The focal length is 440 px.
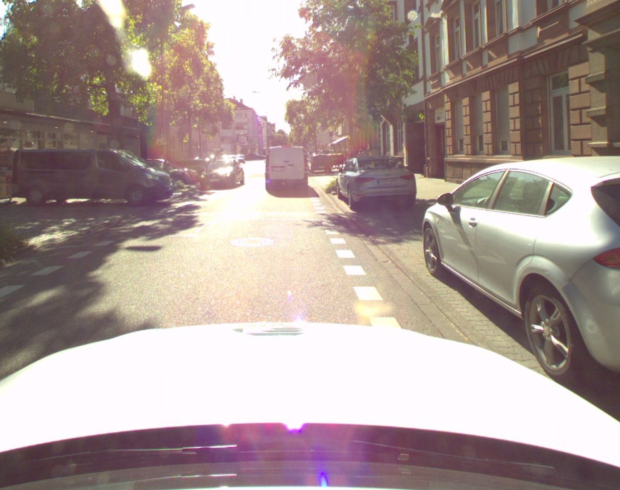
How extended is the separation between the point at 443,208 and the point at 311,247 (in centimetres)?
268

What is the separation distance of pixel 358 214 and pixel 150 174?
7.18 meters

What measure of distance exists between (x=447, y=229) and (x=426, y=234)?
0.94 m

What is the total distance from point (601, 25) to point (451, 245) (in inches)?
331

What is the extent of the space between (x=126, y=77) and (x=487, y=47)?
16829mm

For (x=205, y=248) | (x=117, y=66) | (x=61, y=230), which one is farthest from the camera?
(x=117, y=66)

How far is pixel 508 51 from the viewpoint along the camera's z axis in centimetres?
1380

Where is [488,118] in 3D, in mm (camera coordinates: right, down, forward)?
(6245, -4448, 15781)

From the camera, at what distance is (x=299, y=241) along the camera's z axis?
8031 mm

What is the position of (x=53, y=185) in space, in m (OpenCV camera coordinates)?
(-8.62, -1.90, 13.82)

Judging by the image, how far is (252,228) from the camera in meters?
9.35

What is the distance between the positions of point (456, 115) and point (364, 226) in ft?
38.9

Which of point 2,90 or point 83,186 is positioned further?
point 2,90

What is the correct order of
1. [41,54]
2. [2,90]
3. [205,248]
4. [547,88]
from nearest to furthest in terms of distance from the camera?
[205,248] < [547,88] < [41,54] < [2,90]

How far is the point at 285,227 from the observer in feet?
30.5

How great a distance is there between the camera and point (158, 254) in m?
6.95

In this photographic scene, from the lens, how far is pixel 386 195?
38.4ft

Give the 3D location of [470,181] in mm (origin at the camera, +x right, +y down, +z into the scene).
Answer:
(1701, -696, 4917)

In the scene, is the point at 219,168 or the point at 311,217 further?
the point at 219,168

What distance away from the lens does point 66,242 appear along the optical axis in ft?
27.7

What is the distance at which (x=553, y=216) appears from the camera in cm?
330

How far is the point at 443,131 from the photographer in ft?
73.6

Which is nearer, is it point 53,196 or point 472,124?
point 53,196
